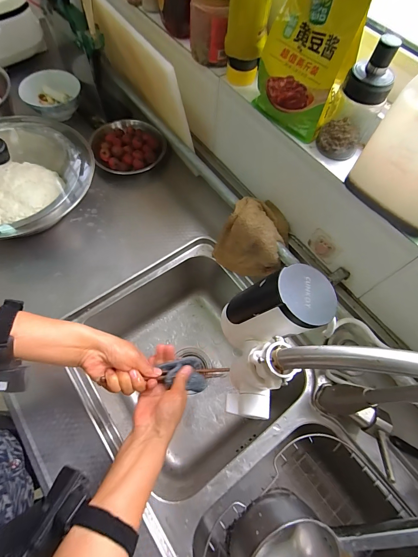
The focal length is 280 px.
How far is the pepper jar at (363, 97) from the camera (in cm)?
43.8
